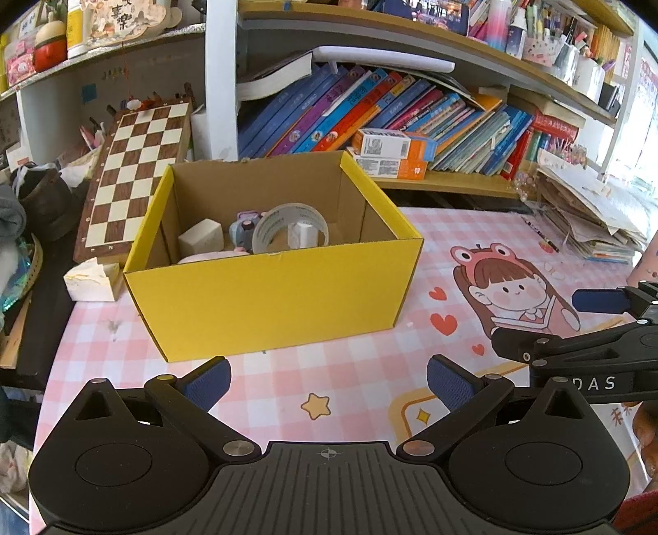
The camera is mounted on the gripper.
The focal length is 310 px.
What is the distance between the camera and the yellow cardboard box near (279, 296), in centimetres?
23.8 centimetres
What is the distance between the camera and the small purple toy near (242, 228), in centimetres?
36.4 centimetres
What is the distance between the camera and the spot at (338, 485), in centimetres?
4.9 centimetres
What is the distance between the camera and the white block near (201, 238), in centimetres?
34.2 centimetres
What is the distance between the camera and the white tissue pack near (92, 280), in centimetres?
28.6 centimetres
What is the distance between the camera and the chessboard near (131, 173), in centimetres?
34.6 centimetres
